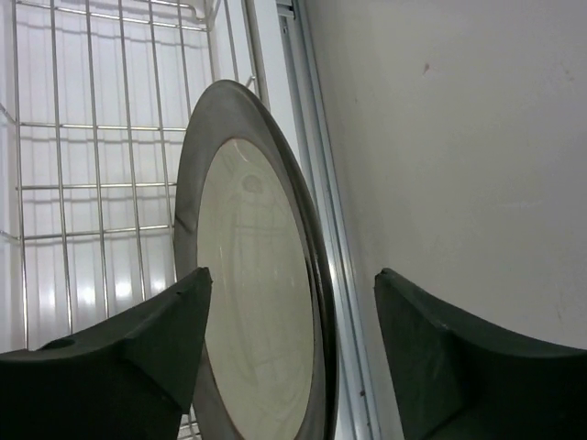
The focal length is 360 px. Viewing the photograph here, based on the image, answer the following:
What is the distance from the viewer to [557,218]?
0.23 meters

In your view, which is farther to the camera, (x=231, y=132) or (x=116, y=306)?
(x=116, y=306)

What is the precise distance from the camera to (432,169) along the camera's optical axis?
1.067 ft

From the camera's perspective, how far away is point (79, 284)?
0.29 meters

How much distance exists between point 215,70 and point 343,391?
37.7 cm

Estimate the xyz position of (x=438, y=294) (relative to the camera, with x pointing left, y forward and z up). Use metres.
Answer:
(-0.127, 0.330, -0.064)

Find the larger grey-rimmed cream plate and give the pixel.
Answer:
(257, 293)

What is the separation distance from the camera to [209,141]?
218 mm

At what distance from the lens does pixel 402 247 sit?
0.37 metres

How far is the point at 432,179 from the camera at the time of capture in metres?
0.33

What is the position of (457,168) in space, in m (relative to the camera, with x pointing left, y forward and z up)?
(-0.131, 0.301, 0.047)

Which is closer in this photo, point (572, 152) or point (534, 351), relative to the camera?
point (534, 351)

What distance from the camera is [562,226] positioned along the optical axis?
23.1cm

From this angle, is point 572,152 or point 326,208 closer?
point 572,152

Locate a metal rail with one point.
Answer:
[316, 202]

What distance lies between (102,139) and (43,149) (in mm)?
46

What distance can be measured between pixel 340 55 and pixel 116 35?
24.9cm

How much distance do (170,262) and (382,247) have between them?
0.22 m

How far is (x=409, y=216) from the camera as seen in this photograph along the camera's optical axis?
1.174ft
